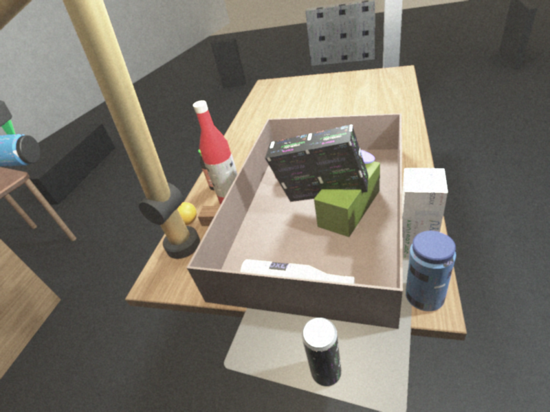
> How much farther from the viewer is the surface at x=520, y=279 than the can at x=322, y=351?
32.3 inches farther.
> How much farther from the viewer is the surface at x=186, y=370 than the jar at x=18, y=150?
13.2 inches farther.
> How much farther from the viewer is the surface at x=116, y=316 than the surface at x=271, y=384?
13.3 inches farther.
